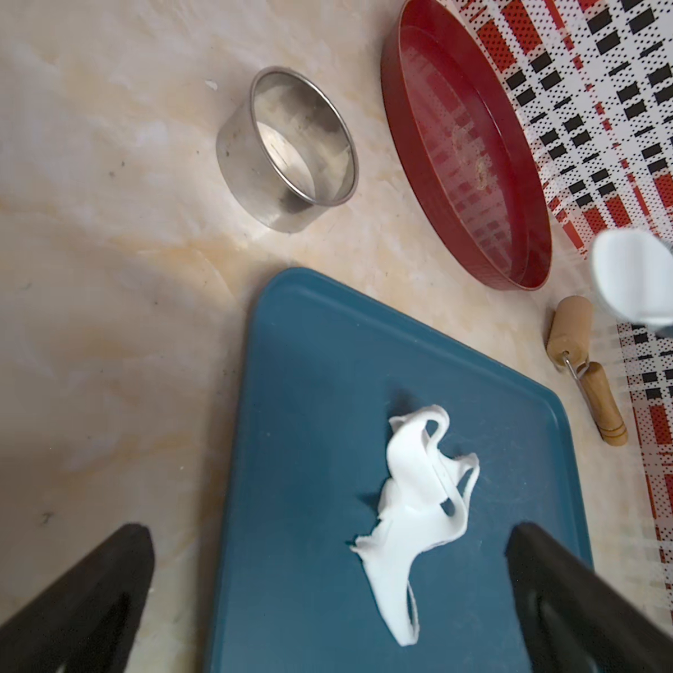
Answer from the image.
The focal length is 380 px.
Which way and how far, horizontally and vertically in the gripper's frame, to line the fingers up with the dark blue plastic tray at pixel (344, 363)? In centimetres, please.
right by 1.0 centimetres and down by 2.1 centimetres
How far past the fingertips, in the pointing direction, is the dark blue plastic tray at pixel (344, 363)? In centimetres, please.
11.8 centimetres
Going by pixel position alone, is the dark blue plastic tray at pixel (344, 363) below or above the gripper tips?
above
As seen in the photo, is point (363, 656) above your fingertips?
no
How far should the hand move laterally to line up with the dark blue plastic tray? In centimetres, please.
right by 1.0 centimetres
